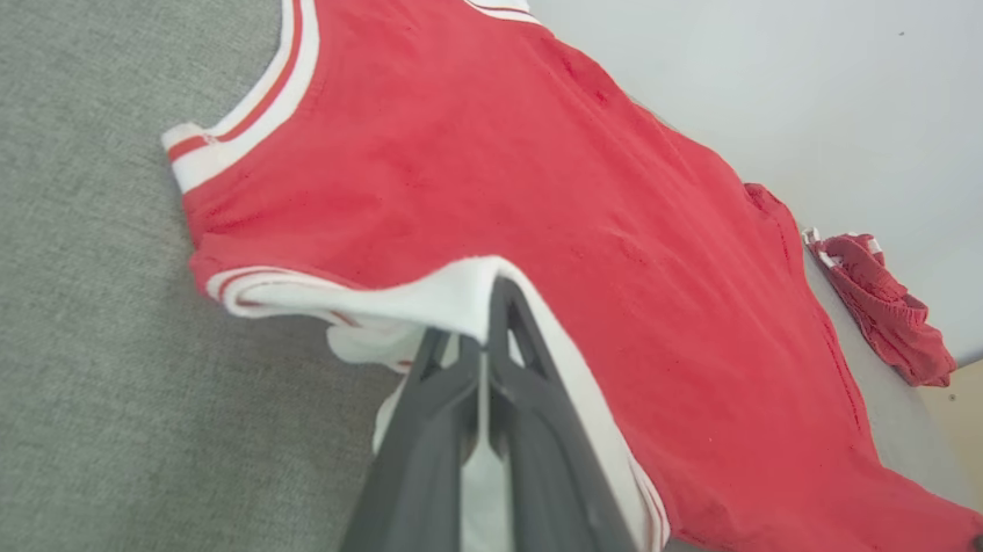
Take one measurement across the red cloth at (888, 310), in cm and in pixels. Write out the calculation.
Physical span ≈ 16.3 cm
Edge pixels: (842, 235), (934, 385)
Span in the image = sqrt((934 - 842)^2 + (385 - 235)^2) = 176 px
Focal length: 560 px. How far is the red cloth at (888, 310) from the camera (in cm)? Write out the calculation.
Depth = focal length * physical span / span in the image = 560 * 16.3 / 176 = 51.9 cm
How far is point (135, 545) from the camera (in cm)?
12.6
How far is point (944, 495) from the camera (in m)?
0.440
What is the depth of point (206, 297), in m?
0.157
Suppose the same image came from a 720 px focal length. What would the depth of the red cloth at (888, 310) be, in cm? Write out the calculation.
Depth = focal length * physical span / span in the image = 720 * 16.3 / 176 = 66.7 cm
